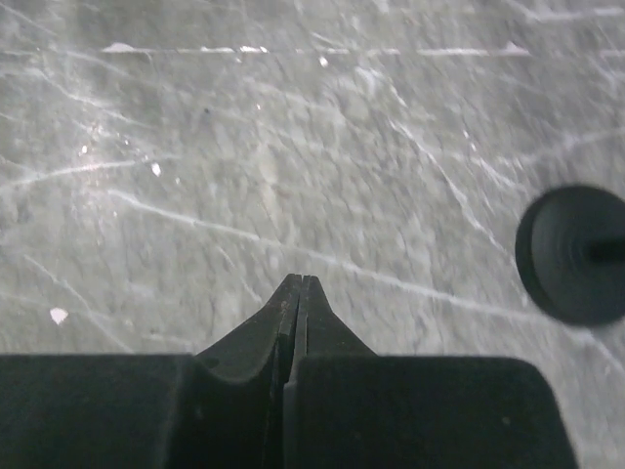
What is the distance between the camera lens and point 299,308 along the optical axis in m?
0.11

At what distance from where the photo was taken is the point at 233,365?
0.07 metres

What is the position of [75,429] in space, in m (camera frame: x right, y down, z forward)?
(-0.017, 0.014, 0.030)

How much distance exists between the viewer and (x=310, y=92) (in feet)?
1.00

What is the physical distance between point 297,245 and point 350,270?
0.131 ft

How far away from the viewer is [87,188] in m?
0.27

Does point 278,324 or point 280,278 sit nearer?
point 278,324

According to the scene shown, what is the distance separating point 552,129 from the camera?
33.8cm

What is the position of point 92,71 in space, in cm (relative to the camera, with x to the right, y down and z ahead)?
(-14.6, -10.8, 28.0)

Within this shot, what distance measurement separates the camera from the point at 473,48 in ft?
1.10

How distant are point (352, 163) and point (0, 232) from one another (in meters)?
0.23

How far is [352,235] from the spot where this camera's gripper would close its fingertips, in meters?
0.15

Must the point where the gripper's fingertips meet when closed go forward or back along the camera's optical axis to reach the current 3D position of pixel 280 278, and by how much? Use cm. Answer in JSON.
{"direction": "forward", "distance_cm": 13.2}

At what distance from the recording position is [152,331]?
0.26 m

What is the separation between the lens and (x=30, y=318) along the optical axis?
0.825 feet

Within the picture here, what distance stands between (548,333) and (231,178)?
0.840 ft

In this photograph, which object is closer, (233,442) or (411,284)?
(233,442)

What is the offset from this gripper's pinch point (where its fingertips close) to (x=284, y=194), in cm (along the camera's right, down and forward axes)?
(-1.5, -4.5, 14.1)

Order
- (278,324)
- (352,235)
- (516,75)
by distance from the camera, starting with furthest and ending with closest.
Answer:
1. (516,75)
2. (352,235)
3. (278,324)

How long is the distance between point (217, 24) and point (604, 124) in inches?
12.67

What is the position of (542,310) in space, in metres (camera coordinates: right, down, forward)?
(0.171, 0.056, 0.312)

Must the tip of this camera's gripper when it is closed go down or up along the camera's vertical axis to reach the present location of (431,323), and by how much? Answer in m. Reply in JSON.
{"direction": "down", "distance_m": 0.044}

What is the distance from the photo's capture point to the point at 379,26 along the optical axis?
324 millimetres

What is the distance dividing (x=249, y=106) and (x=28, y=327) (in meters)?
0.20

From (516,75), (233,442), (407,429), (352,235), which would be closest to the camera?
(407,429)

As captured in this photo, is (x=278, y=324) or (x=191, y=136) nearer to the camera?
(x=278, y=324)

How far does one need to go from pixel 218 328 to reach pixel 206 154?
115mm
